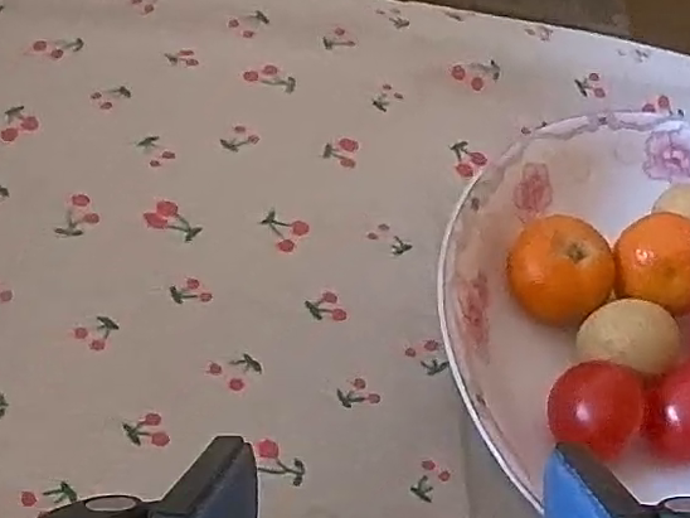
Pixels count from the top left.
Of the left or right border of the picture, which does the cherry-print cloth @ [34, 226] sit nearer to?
Left
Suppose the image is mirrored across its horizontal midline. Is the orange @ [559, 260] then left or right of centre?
Right
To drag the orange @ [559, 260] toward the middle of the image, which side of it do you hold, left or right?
Left
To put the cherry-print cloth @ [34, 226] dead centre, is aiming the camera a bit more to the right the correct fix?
No
